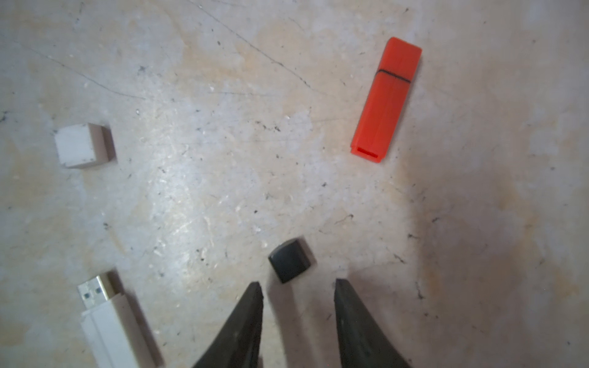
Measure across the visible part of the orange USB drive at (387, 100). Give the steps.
Actual size ≈ 1.8 cm
Edges: (368, 94), (402, 106)
Size in the image = √((402 - 368)² + (106 - 94)²) = 36 px
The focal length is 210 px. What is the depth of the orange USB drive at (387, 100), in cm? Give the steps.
Distance from the camera = focal length × actual size / size in the image = 210 × 1.8 / 36 = 10.5 cm
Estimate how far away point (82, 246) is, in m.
0.11
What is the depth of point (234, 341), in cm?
6.2
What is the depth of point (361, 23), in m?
0.11
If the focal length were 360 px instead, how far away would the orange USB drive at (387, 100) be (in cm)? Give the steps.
Distance from the camera = focal length × actual size / size in the image = 360 × 1.8 / 36 = 18.0 cm
